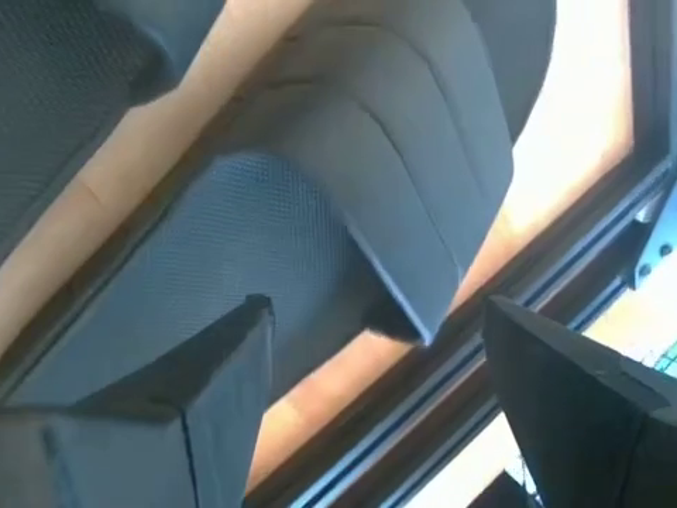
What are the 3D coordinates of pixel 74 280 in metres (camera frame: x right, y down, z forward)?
(-0.081, 0.008, 0.140)

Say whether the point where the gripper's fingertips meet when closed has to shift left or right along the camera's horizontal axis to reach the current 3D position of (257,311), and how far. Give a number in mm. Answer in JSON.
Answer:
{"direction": "left", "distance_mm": 27}

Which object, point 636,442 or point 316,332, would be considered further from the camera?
point 316,332

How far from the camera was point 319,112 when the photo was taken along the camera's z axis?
0.123 metres

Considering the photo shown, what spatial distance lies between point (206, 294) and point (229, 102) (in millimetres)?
64

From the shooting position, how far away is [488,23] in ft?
0.549

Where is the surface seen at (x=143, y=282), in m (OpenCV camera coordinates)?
(-0.062, 0.009, 0.145)

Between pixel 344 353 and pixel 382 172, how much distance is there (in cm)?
10.4

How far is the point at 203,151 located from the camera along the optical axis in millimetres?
139

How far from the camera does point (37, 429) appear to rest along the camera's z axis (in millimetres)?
36

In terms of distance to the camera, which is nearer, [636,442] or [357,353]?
[636,442]

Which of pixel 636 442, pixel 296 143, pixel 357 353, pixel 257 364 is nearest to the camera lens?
pixel 636 442

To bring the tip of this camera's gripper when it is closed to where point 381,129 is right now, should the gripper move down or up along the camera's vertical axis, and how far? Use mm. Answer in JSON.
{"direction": "up", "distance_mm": 54}

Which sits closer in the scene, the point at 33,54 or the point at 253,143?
the point at 33,54

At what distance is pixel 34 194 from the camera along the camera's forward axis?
0.118 metres

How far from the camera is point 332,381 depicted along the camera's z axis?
0.693 feet

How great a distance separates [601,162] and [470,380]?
140mm

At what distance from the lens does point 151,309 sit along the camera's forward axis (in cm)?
15.0

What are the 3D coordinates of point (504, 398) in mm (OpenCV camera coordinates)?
(35, 30, 95)

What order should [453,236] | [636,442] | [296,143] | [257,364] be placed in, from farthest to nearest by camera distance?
1. [453,236]
2. [296,143]
3. [257,364]
4. [636,442]

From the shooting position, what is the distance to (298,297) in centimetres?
17.6

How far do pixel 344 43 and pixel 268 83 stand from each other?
25 millimetres

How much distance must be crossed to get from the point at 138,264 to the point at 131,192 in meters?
0.022

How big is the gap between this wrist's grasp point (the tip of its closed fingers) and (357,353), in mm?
107

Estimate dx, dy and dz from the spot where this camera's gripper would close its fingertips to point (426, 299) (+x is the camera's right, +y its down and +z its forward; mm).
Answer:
(18, -4, 39)

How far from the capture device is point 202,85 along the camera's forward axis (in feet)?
0.458

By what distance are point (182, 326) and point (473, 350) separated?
0.471ft
